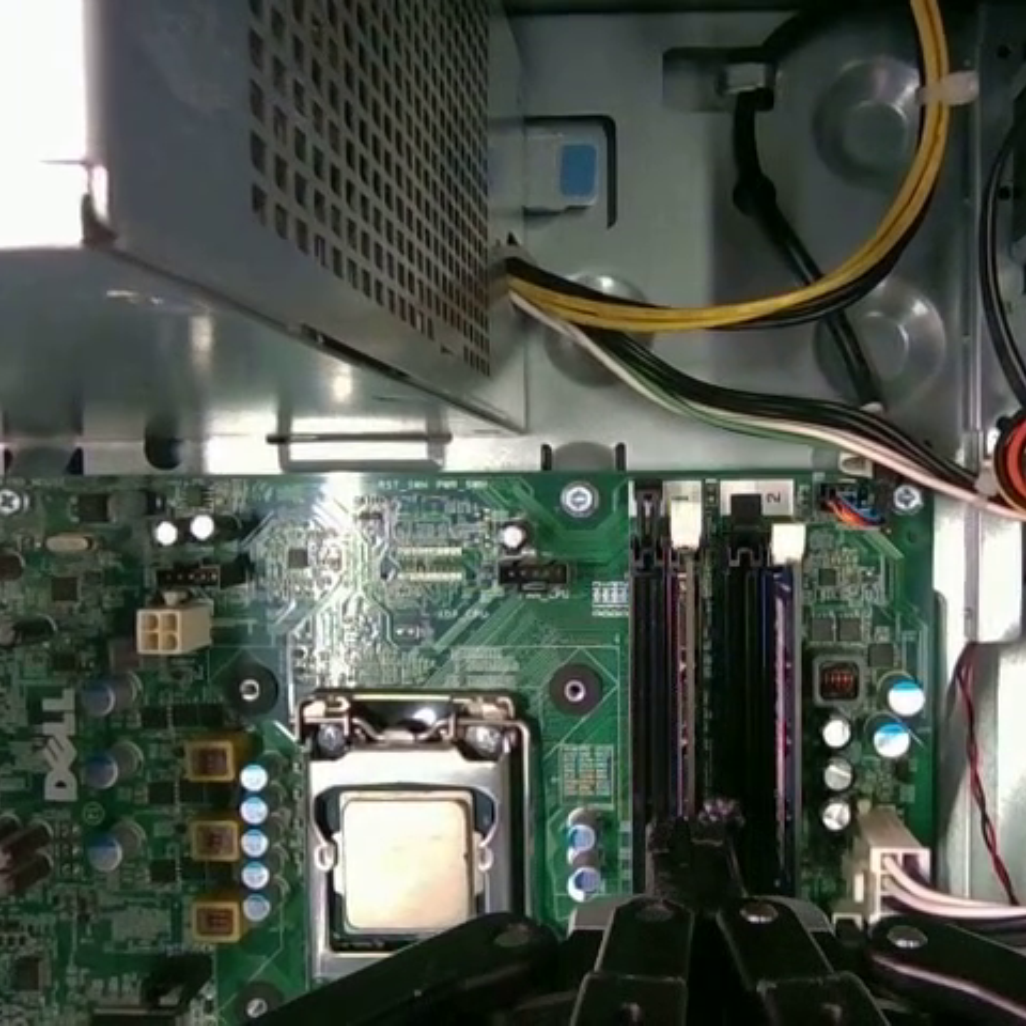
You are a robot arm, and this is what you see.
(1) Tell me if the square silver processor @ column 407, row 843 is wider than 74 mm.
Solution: no
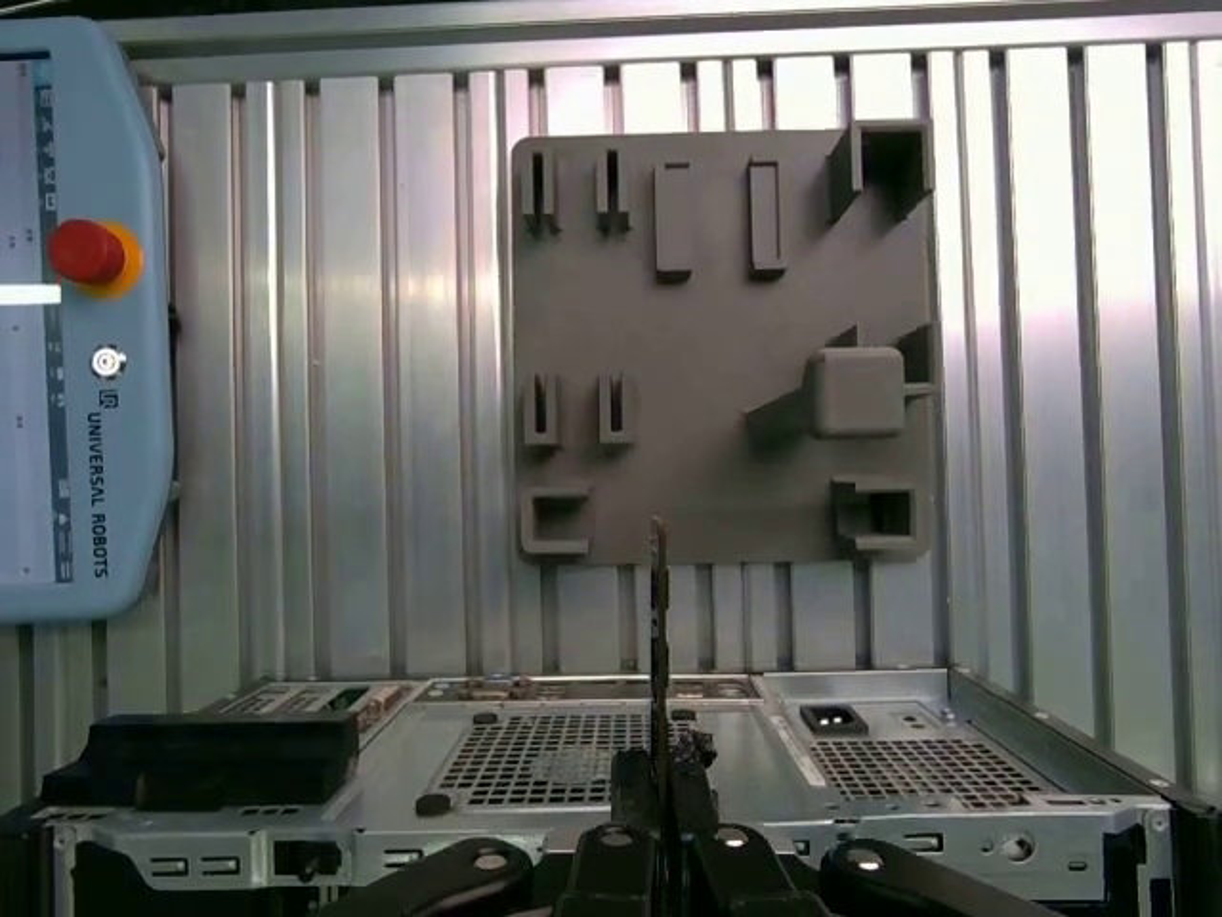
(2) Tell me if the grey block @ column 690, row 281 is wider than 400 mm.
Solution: no
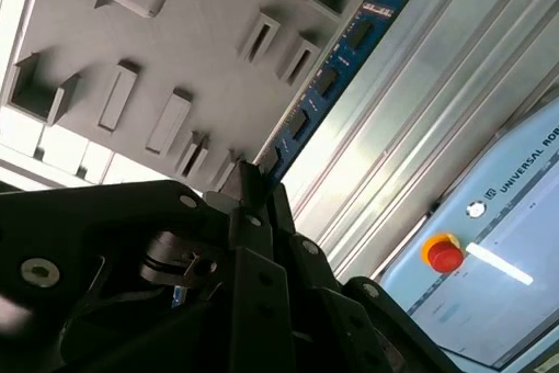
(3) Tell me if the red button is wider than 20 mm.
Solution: yes
